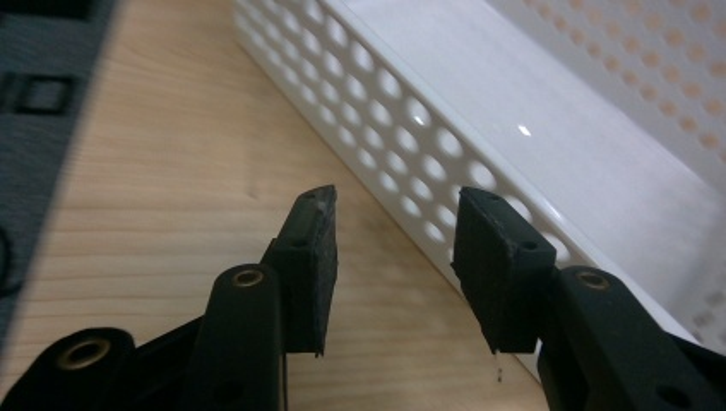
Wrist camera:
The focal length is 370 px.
How far away does the spot at x=365, y=95 sit from the point where this was shot (inches)?
5.9 inches.
Does the camera see the spot at x=399, y=324 at a greater distance than the spot at x=362, y=187? Write 1 for yes and 0 for no.
0
Report the depth value at the spot at x=627, y=105. Report lengths in inches.
10.2 inches.
how far is it the spot at x=298, y=69 to the spot at x=627, y=105
Report lengths in inches.
9.1 inches.
